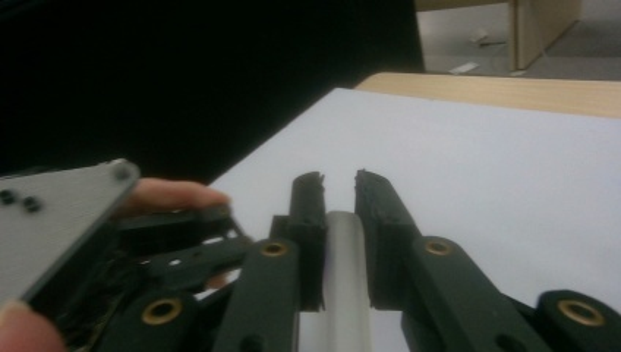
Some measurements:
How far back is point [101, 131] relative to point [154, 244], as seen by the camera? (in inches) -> 21.5 inches
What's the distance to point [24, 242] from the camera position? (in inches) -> 3.2 inches
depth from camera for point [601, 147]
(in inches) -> 10.6 inches
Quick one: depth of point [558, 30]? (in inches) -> 62.2 inches
